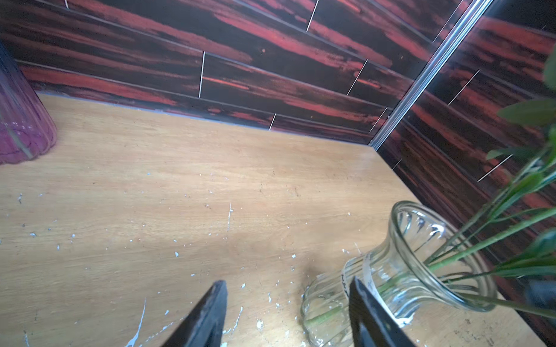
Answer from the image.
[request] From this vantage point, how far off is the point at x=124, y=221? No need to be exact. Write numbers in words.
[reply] thirty centimetres
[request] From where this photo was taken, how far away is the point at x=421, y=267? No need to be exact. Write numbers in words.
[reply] fifteen centimetres
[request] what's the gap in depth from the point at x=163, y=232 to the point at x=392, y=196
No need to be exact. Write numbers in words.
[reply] thirty-one centimetres
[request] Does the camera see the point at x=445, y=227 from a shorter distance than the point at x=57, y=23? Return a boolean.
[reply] true
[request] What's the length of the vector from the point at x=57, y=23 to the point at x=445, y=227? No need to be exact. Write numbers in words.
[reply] sixty-five centimetres
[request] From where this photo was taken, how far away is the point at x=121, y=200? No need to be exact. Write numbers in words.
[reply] thirty-two centimetres
